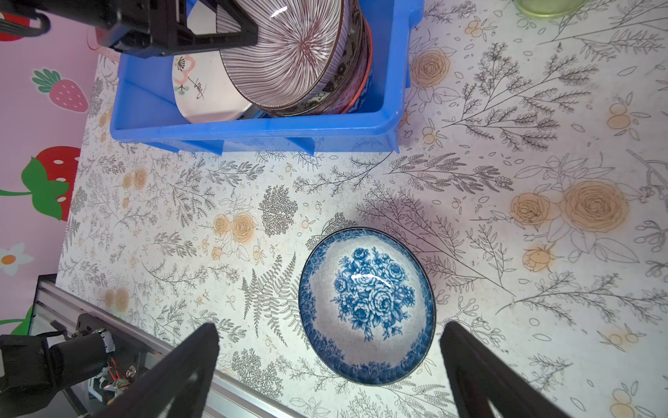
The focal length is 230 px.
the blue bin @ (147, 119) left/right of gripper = left
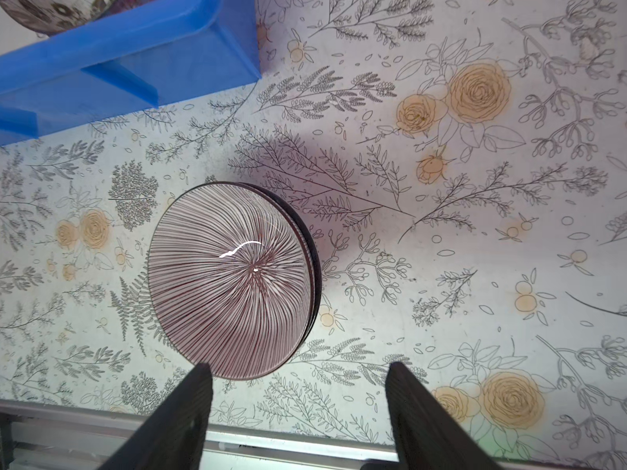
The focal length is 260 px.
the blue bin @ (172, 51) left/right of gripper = left
